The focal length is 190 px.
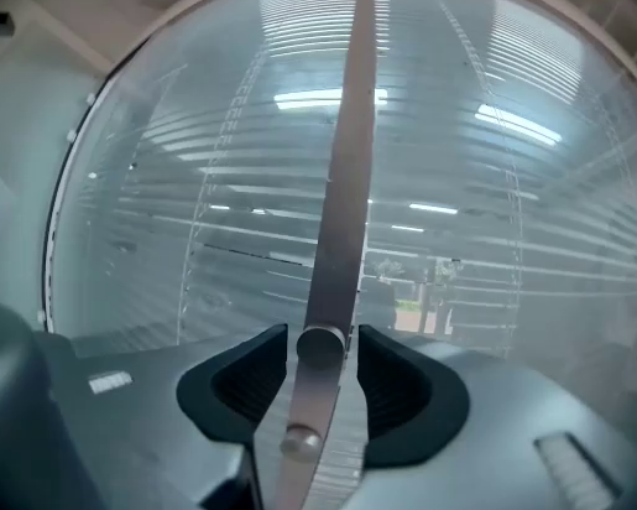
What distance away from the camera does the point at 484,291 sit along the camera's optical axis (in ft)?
0.47

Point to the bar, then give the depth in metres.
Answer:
(348, 171), 0.104 metres

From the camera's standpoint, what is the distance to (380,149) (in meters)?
0.17

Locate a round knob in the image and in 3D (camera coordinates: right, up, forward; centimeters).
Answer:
[319,345], at (0.0, -5.1, 10.1)

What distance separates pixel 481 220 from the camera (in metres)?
0.14

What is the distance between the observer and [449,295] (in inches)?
5.91

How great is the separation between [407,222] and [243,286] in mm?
179

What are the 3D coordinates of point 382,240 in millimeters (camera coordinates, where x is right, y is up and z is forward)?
(59, 13, 165)

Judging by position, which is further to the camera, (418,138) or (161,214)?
(161,214)

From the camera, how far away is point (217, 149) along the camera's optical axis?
0.21 metres

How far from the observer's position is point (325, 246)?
105 mm

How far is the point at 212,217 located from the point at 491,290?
1.030ft

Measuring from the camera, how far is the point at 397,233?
0.534ft

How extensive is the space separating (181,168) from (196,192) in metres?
0.06

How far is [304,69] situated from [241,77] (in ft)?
0.36

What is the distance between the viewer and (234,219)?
20.1 cm

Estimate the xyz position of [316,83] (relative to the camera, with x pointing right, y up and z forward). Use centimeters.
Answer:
(-0.6, 22.7, 19.0)

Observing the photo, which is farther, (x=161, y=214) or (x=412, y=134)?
(x=161, y=214)
